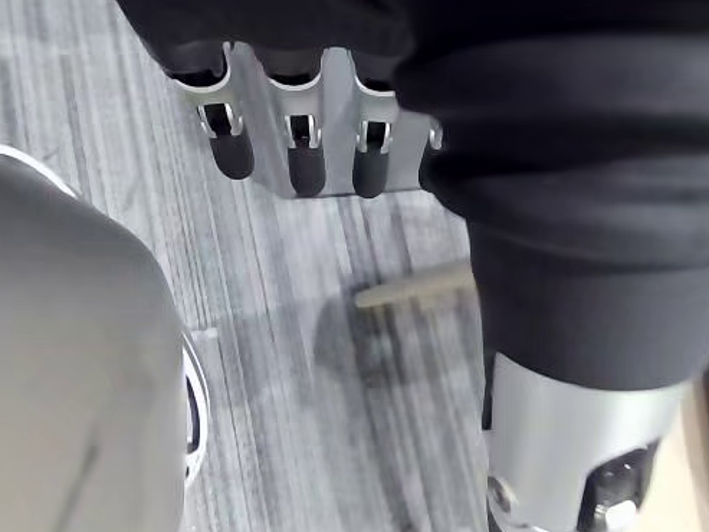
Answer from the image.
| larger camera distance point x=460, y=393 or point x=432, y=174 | point x=460, y=393 |
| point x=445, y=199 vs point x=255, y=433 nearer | point x=445, y=199 |
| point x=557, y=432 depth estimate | 6.8 cm |
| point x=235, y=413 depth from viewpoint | 56.8 cm |
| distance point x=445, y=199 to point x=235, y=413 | 56.2 cm |
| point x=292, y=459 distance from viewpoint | 58.0 cm |
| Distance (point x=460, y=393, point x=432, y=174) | 65.8 cm |
